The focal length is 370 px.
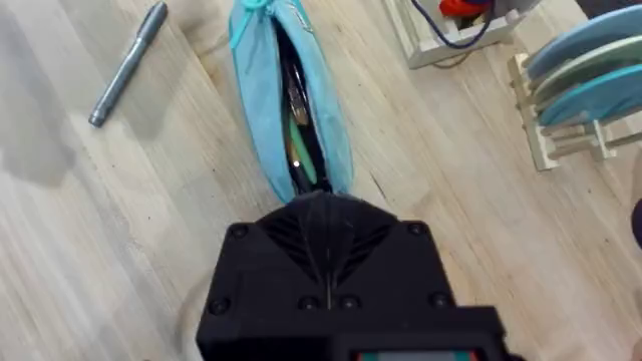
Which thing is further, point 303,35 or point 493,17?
point 493,17

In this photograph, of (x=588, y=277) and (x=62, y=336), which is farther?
(x=588, y=277)

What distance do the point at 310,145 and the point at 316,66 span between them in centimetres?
8.0

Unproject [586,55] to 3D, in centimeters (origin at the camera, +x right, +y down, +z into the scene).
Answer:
(21.5, -9.9, 30.2)

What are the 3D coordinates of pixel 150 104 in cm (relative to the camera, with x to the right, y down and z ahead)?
(-17.4, -7.1, 36.6)

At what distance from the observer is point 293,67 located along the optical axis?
0.34 meters

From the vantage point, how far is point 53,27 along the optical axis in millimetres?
370

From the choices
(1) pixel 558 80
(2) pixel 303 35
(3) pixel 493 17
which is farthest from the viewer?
(3) pixel 493 17

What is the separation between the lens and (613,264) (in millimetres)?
381

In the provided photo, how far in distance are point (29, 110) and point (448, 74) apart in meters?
0.43

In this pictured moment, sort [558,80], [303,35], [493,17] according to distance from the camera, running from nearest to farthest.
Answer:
[303,35], [558,80], [493,17]

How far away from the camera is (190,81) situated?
0.37m

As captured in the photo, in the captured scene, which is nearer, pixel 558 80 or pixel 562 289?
pixel 558 80

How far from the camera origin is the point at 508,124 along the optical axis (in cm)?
39.4

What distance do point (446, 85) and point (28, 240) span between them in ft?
1.44

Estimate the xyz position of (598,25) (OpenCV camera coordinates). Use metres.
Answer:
(0.223, -0.123, 0.300)

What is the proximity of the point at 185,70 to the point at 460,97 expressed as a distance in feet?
0.95

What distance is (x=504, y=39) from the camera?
1.339 ft

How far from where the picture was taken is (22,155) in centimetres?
34.9

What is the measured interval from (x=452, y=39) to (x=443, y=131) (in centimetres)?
9.2

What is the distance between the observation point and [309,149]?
0.34 meters

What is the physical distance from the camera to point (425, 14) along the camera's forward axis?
1.135 ft

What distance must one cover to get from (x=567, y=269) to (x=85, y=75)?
0.53 metres
